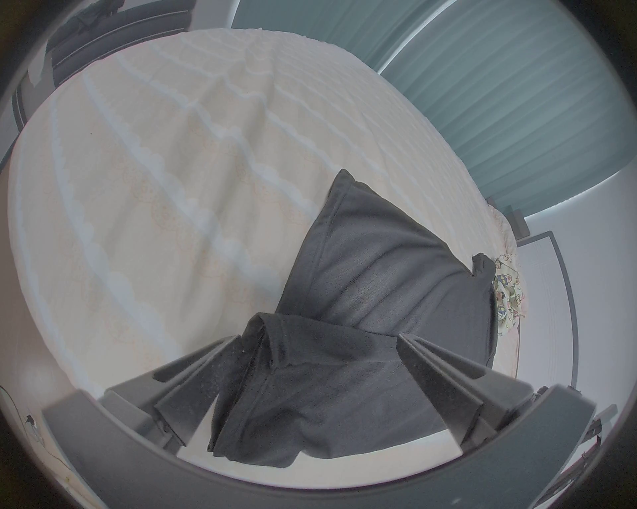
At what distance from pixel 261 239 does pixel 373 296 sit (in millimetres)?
110

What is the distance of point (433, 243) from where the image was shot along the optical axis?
0.234 m

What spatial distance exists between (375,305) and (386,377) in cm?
7.2

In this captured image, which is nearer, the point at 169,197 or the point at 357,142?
the point at 169,197

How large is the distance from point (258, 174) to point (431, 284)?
24.6 cm

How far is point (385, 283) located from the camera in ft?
0.544

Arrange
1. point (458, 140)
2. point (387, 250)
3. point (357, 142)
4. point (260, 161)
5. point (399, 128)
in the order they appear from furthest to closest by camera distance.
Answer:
point (458, 140)
point (399, 128)
point (357, 142)
point (387, 250)
point (260, 161)

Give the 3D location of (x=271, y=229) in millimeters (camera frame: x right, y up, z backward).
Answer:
(-36, 20, -132)

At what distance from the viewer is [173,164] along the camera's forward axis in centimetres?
10.5

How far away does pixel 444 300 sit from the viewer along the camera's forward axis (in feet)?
0.722

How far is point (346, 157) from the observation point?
0.207m

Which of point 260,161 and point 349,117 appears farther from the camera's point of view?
point 349,117

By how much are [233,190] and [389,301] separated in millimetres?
176

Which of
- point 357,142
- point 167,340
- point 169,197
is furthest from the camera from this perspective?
point 357,142

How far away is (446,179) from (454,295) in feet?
1.288

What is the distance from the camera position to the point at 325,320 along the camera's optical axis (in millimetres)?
126

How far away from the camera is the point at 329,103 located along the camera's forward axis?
243 millimetres

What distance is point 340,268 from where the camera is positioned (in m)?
0.146

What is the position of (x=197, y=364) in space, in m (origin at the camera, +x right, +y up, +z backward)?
(-0.049, -0.045, -0.054)

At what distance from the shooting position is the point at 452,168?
551 mm

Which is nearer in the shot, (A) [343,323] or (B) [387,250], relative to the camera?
(A) [343,323]

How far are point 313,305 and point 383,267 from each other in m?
0.088

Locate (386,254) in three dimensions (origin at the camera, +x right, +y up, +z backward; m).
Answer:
(0.074, 0.000, -0.178)
